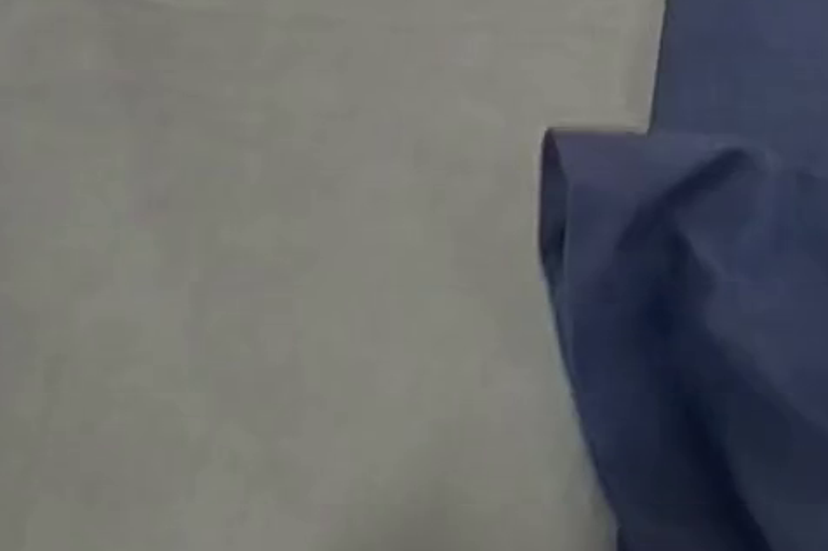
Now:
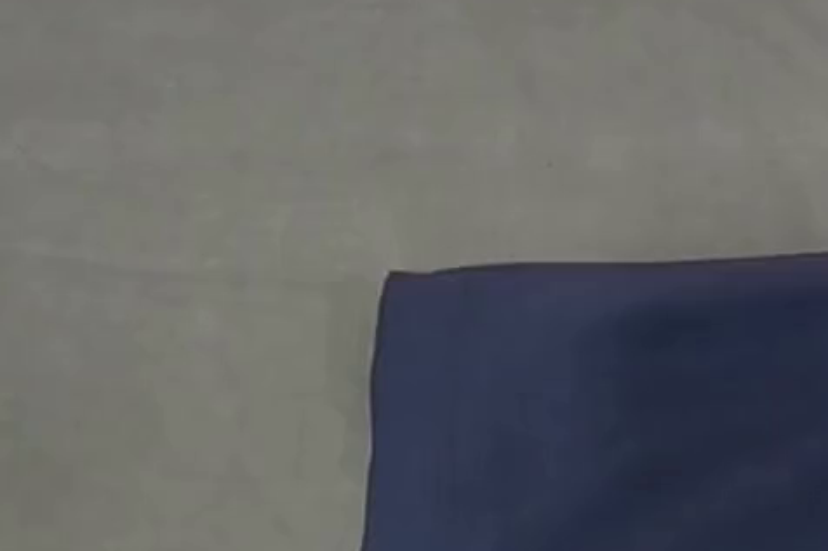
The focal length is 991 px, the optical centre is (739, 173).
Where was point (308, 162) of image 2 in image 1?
out of view
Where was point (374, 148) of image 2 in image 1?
out of view
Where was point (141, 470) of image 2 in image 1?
[408, 166]
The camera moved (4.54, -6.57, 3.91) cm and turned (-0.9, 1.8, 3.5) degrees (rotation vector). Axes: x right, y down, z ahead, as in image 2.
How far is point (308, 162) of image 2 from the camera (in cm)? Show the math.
Same point in image 1: out of view, so can't triangulate
Depth by eye ~ 24.6 cm
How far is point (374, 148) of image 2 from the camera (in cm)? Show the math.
Same point in image 1: out of view, so can't triangulate
Depth by eye ~ 24.9 cm
